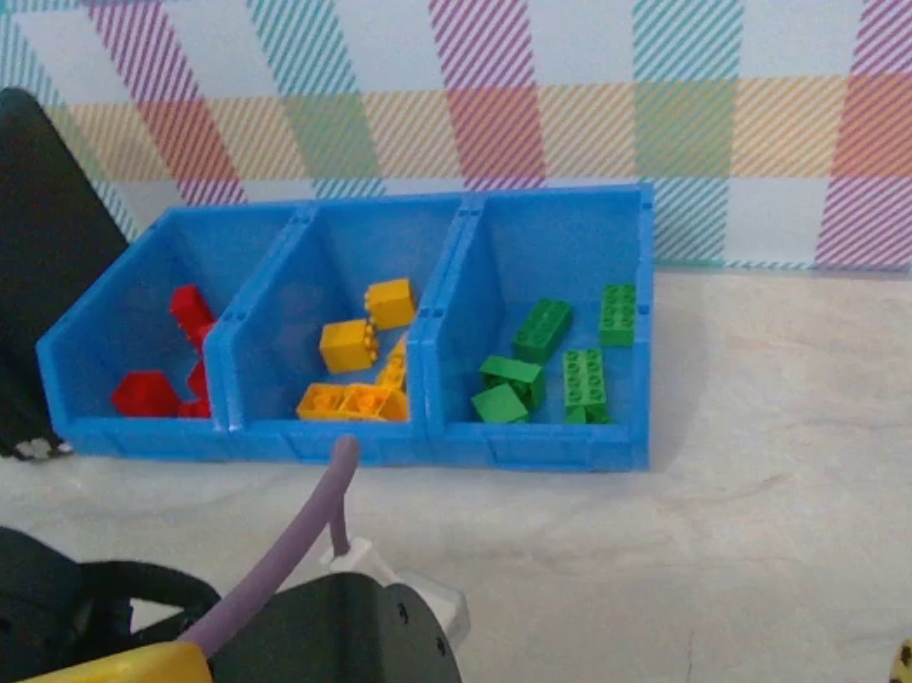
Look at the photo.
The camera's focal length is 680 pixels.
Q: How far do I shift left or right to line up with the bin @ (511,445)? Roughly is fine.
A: 0.02 m left
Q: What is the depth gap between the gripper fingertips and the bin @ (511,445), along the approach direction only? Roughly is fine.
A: 0.35 m
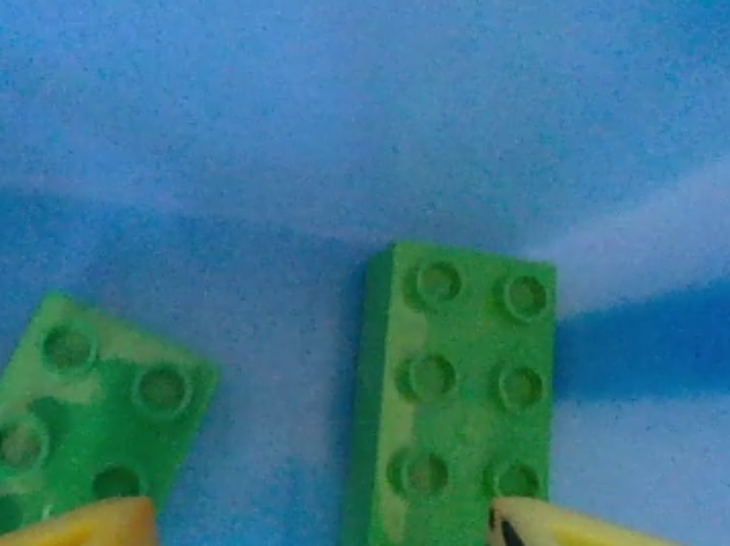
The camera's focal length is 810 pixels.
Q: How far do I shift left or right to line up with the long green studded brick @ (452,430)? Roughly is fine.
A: 0.02 m right
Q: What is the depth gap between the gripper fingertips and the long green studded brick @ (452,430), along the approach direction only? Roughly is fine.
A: 0.04 m
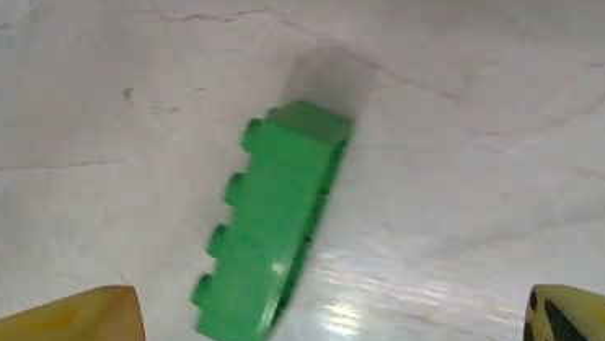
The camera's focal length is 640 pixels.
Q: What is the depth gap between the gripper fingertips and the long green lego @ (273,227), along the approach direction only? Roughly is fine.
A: 0.06 m
